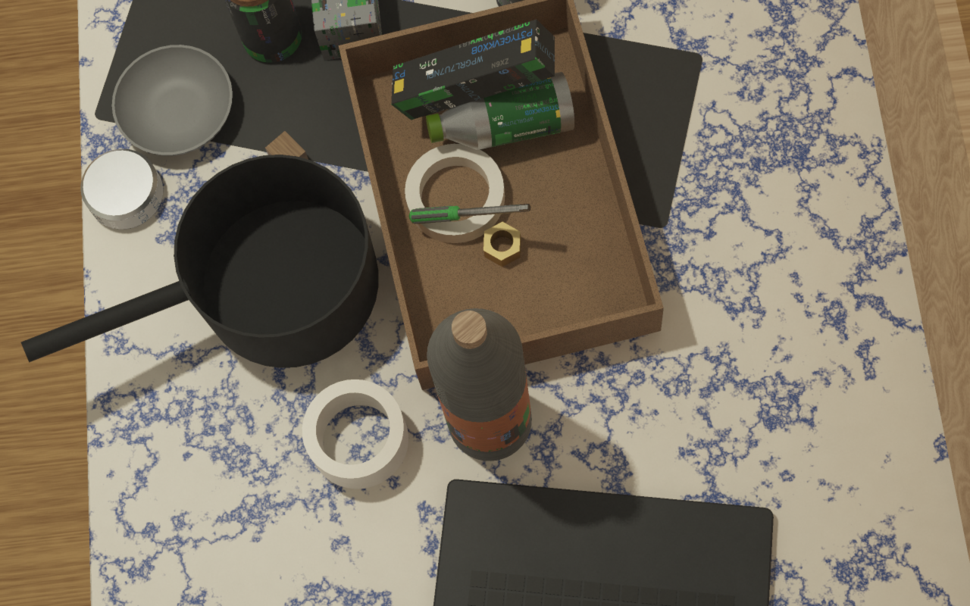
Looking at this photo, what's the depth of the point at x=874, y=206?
It's roughly 180 centimeters from the lens.

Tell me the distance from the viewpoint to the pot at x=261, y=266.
181 centimeters.

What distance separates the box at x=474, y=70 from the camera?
I'd estimate 174 centimeters.

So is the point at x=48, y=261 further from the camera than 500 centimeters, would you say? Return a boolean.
False

